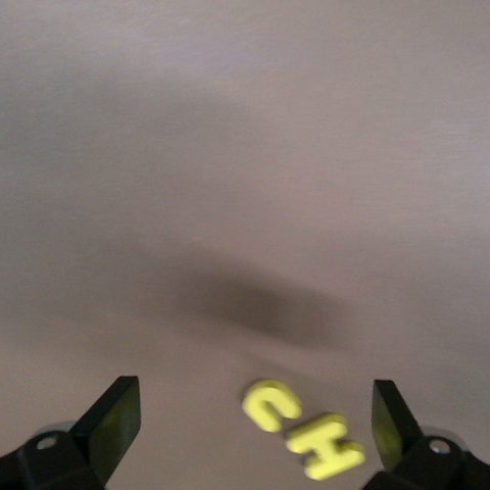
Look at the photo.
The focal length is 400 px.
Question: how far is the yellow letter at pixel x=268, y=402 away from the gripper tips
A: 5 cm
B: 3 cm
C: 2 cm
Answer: A

